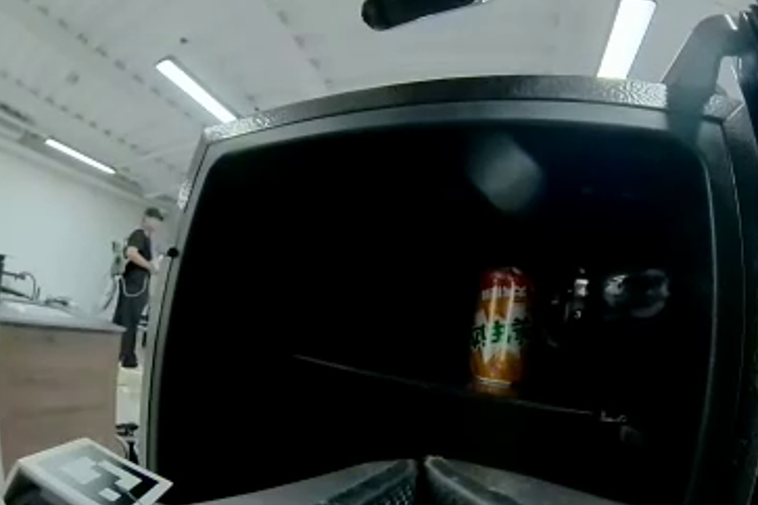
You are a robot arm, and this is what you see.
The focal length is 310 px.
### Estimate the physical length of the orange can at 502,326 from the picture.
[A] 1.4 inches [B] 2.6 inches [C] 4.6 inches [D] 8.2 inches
C

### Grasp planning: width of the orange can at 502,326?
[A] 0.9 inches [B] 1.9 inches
B

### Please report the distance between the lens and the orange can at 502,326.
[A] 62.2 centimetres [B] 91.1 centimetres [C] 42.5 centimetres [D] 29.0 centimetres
D

